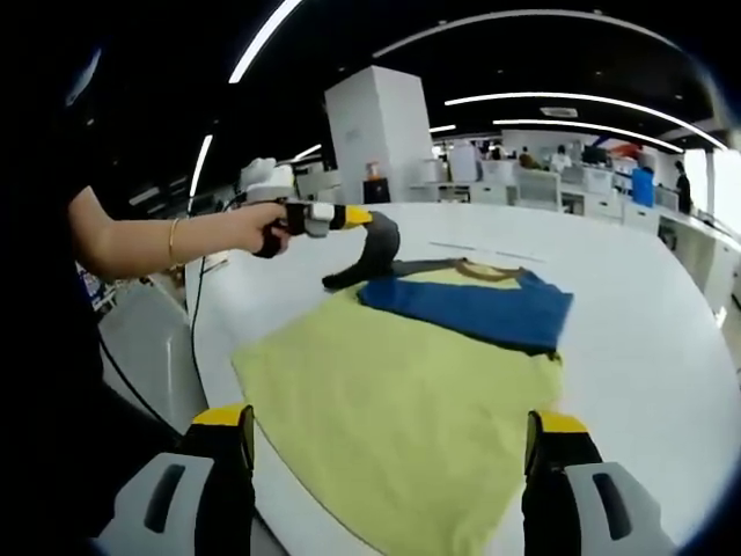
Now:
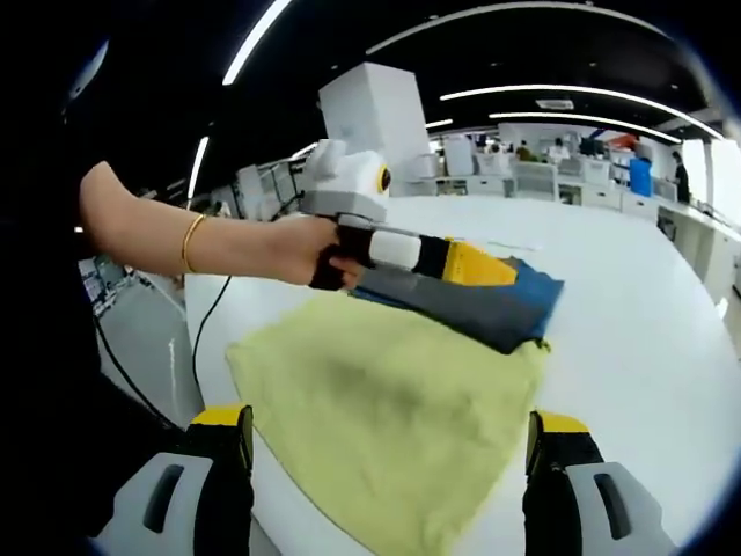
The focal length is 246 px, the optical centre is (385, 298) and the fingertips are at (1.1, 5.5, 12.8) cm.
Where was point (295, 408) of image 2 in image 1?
[305, 413]
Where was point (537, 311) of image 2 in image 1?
[547, 323]
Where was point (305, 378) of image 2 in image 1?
[314, 383]
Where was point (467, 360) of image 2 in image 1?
[481, 371]
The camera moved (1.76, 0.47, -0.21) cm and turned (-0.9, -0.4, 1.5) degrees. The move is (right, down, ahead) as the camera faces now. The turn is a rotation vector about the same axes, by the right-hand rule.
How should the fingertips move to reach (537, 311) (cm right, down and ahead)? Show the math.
Match in image 1: (547, 323)
Lens distortion: too large to triangulate
Depth by eye ≈ 25.1 cm
Right of the camera ≈ 18.1 cm
Down from the camera ≈ 1.5 cm
Offset = (right, down, depth) − fingertips = (18.1, 1.5, 25.1) − (1.1, 5.5, 12.8) = (17.0, -4.0, 12.3) cm
Between the fingers? no
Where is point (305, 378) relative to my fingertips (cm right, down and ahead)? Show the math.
Match in image 1: (314, 383)
Lens distortion: too large to triangulate
Depth by eye ≈ 24.2 cm
Right of the camera ≈ -8.5 cm
Down from the camera ≈ 8.5 cm
Offset = (right, down, depth) − fingertips = (-8.5, 8.5, 24.2) − (1.1, 5.5, 12.8) = (-9.6, 3.0, 11.4) cm
Between the fingers? no
